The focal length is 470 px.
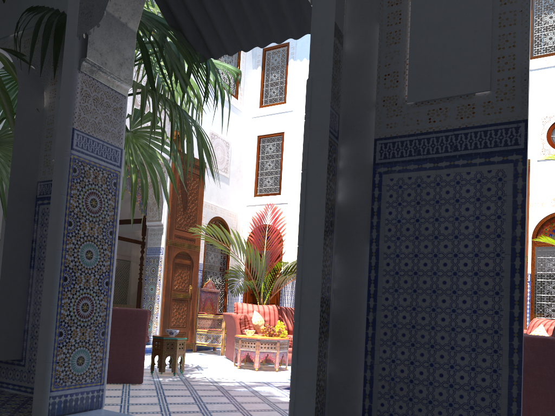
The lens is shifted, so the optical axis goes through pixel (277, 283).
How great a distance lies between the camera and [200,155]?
8.80 ft

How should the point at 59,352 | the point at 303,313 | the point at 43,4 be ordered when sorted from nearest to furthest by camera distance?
the point at 303,313
the point at 59,352
the point at 43,4

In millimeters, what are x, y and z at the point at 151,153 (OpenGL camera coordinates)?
(-1032, 1060, -3888)

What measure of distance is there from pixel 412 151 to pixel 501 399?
0.83m

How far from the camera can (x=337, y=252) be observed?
169cm

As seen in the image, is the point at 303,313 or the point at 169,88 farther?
the point at 169,88

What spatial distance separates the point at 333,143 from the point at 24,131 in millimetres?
1708

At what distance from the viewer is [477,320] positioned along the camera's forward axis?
1.44 meters

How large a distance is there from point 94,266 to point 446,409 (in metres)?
1.54

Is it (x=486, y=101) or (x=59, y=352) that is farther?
(x=59, y=352)

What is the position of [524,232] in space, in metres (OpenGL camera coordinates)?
(0.73, 0.15, -1.40)

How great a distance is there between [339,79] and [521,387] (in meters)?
1.19

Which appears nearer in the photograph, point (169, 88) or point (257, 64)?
point (169, 88)

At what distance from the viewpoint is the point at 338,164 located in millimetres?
1712

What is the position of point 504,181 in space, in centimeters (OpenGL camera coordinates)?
(69, 31, -144)

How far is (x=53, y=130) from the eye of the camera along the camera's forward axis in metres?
2.48

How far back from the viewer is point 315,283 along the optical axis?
1392mm

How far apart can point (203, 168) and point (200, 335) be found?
3.74 metres

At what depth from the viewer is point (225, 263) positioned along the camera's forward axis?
23.3ft

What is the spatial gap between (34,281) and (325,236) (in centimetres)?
164

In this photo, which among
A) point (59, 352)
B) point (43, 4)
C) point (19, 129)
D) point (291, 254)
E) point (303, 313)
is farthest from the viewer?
point (291, 254)

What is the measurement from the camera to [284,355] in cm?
483

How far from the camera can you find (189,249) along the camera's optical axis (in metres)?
6.10
